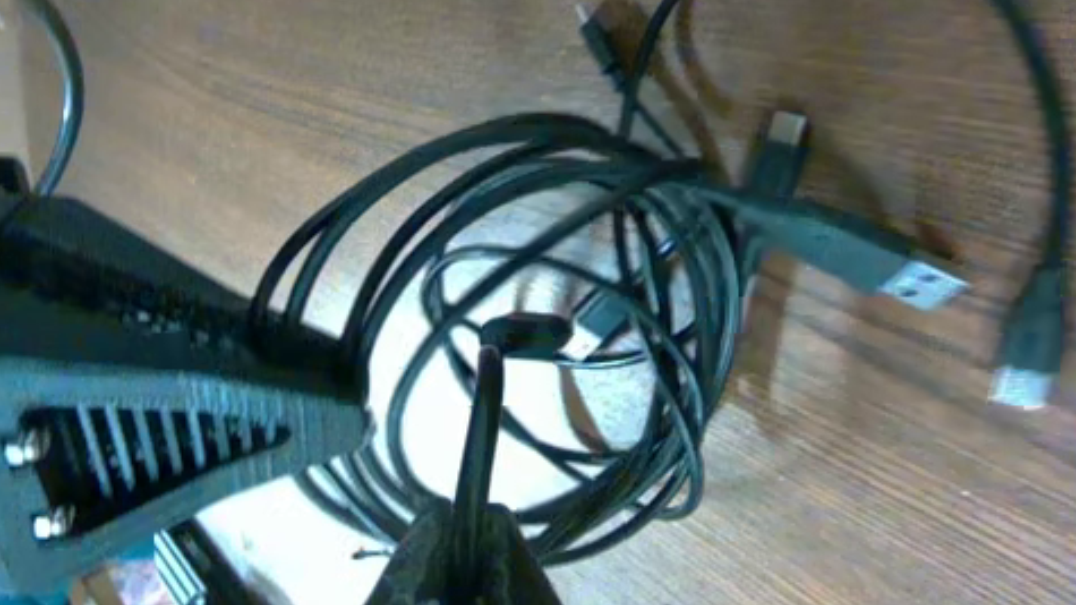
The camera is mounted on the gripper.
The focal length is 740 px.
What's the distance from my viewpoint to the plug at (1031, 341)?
149 mm
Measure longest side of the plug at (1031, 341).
30 mm
